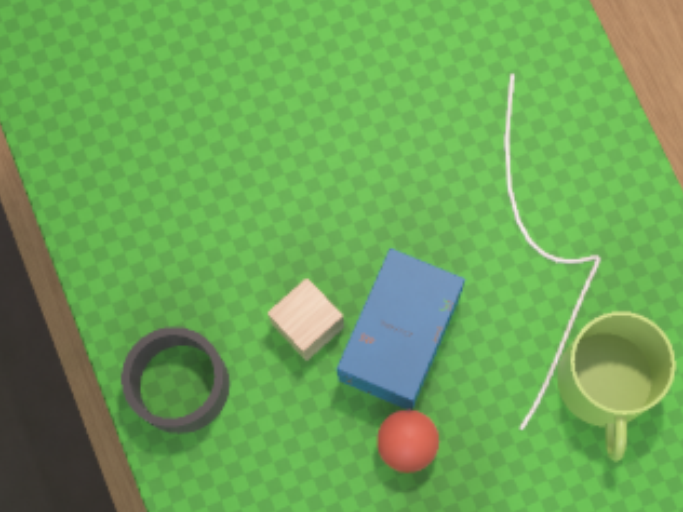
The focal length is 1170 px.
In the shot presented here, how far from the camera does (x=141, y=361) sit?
108.0 centimetres

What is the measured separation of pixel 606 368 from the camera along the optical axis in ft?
3.552

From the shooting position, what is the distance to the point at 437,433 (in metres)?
1.040

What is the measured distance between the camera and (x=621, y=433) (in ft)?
3.275

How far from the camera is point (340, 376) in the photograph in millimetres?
1065

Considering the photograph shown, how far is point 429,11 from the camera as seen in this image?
1.193m

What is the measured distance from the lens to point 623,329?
1.065 metres

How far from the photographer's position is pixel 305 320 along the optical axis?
3.475ft

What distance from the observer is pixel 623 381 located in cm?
107.9
